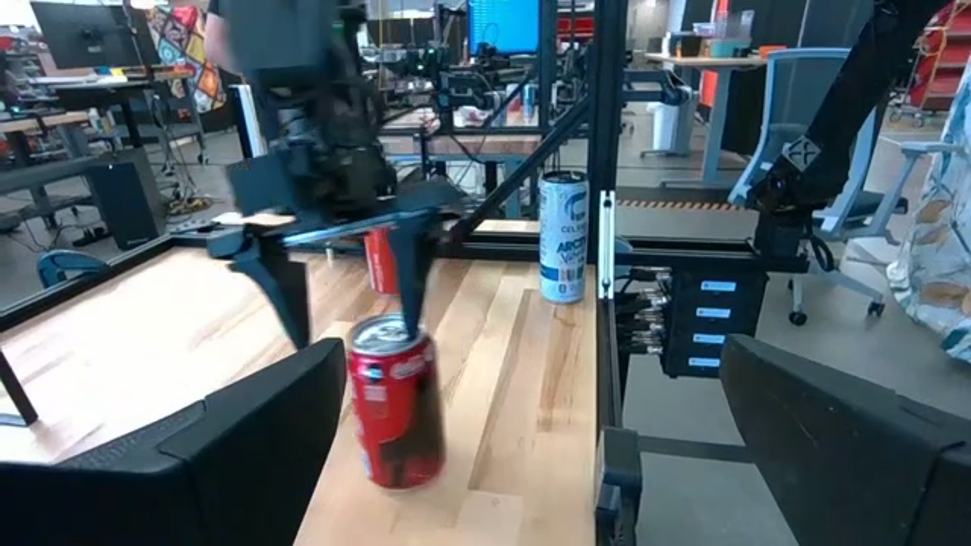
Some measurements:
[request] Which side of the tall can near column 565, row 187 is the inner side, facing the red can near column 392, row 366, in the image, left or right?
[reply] Left
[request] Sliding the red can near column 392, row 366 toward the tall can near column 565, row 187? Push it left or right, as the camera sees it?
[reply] Right
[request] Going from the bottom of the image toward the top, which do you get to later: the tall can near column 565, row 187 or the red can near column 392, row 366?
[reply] The tall can
